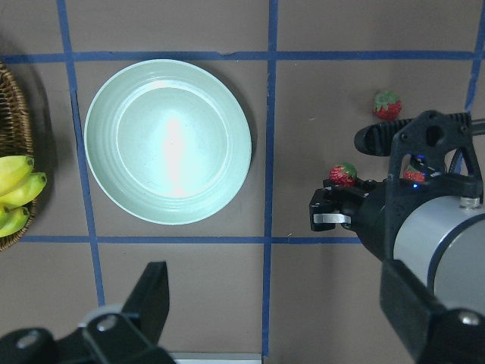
Ignoring sideways offset, the plate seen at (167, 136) is ahead of the fingertips along the gripper's axis by 0.29 m.
The end effector points straight at the plate after shifting 0.12 m left and 0.03 m up.
